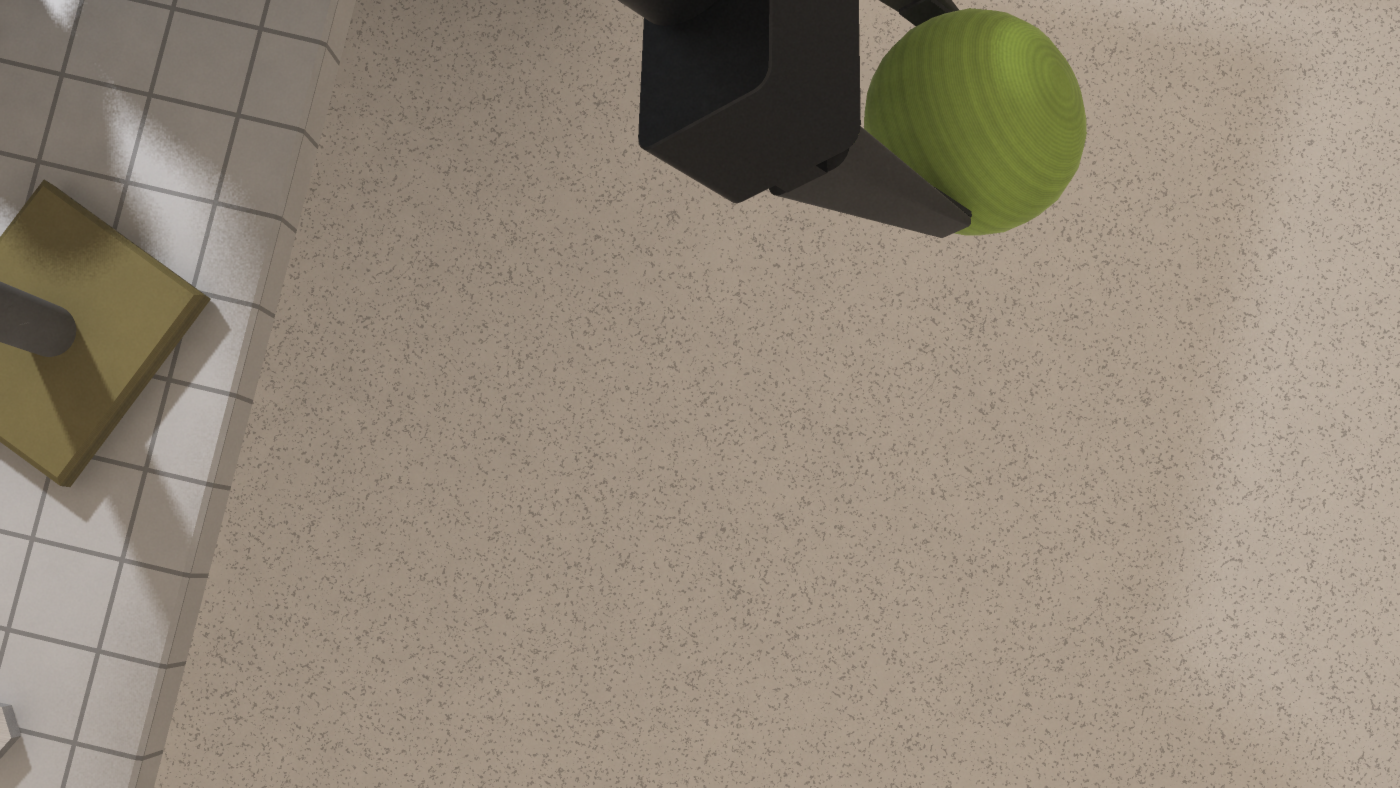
From where the picture was taken, point (286, 545) is about 1.42 meters away.
Point (1091, 105) lies at a distance from point (286, 545) of about 0.67 meters.
As the crow flies, point (453, 439) to point (781, 135) is 0.94 meters.
